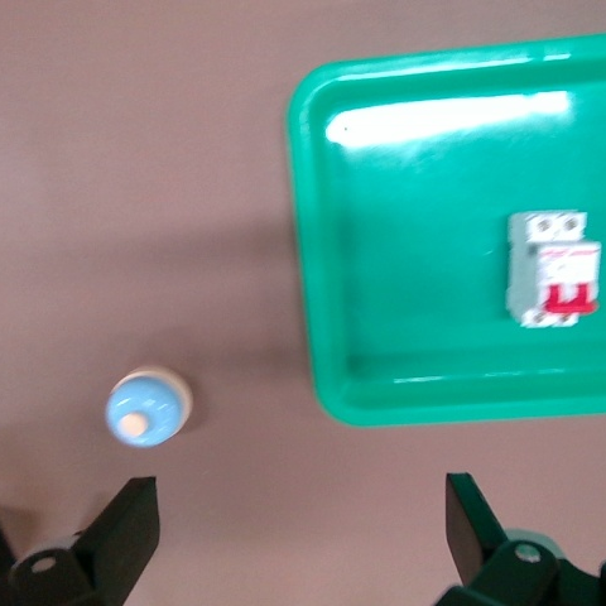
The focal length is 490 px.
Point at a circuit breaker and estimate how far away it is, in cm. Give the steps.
Position in the image: (553, 289)
Edges: (553, 211), (553, 326)
Span in the image = 326 - 211 = 115 px
Real span ≈ 7.8 cm
Depth = focal length · real span / span in the image = 490 · 7.8 / 115 = 33.2 cm
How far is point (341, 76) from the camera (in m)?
0.32
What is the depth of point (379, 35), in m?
0.34
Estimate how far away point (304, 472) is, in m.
0.43
